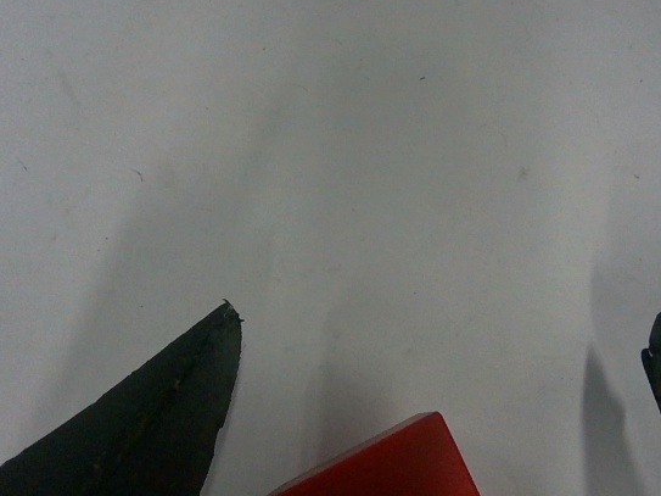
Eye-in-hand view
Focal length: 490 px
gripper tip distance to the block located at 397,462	0.03 metres
